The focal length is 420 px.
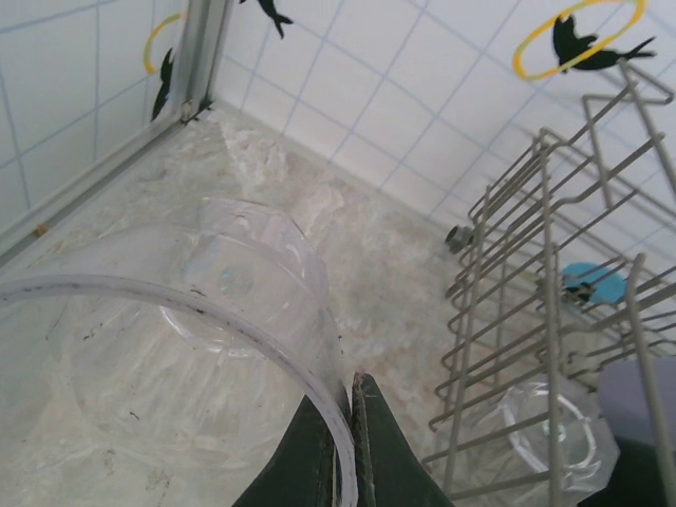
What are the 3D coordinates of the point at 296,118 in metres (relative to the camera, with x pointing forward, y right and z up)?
(0.515, -0.050, 0.170)

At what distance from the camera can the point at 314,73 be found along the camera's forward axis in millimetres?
469

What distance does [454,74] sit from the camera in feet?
1.403

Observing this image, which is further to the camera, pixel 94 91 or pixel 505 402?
pixel 94 91

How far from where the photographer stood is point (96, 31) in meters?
0.321

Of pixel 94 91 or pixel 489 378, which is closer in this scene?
pixel 94 91

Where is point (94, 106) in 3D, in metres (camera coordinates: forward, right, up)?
(0.368, -0.218, 0.134)

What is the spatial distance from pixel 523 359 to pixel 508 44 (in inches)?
12.38

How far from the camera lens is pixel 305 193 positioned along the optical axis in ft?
1.509

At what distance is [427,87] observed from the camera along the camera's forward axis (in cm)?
44.4

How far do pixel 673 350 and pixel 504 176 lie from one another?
13.98 inches

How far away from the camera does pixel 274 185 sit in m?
0.447

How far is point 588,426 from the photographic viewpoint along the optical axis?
0.241 m

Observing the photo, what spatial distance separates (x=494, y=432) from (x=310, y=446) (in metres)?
0.210

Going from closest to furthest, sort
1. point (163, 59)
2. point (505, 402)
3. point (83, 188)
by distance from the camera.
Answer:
1. point (505, 402)
2. point (83, 188)
3. point (163, 59)

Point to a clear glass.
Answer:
(180, 338)

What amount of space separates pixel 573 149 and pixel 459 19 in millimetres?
182

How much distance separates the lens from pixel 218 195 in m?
0.406
